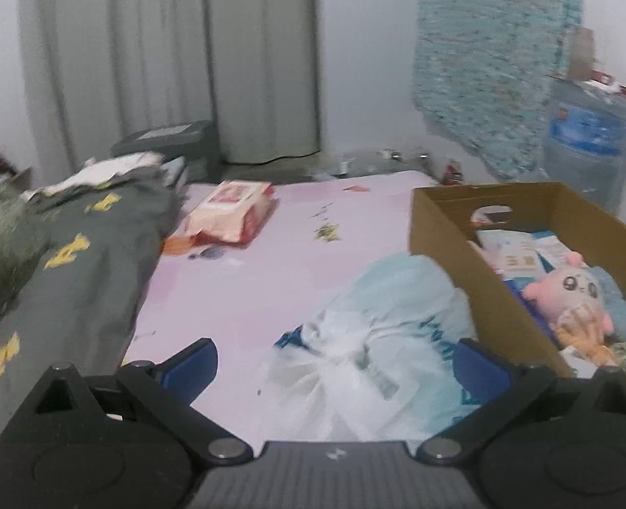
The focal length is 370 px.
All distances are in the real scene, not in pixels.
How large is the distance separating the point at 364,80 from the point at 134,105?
1617 millimetres

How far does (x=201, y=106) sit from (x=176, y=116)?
19.3 cm

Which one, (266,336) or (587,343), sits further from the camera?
(266,336)

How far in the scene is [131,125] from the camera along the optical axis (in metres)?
2.315

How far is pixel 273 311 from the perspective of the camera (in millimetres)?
462

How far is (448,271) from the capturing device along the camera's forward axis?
402 millimetres

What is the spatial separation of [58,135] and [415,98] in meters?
2.667

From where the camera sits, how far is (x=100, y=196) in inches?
25.41

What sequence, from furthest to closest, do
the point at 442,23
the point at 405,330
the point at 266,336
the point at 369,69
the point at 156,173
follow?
the point at 369,69
the point at 442,23
the point at 156,173
the point at 266,336
the point at 405,330

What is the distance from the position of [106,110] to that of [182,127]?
34.23 inches

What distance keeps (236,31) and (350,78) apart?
0.840m

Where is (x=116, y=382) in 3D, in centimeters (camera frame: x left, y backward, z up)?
(5.3, -8.3, -3.4)

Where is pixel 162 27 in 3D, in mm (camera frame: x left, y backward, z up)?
(1048, -1958, 1531)

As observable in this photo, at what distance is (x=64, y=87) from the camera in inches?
81.68

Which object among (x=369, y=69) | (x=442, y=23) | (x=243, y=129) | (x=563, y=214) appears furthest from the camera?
(x=243, y=129)

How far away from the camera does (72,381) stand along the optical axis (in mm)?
76

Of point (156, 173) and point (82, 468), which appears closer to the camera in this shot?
point (82, 468)

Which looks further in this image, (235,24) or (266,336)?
(235,24)

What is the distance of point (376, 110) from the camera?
2154 mm

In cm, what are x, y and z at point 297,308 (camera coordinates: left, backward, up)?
(2.0, -46.8, -7.0)

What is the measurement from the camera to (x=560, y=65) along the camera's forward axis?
89.4cm

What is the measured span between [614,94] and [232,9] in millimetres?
2234

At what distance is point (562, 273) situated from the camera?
37.2cm
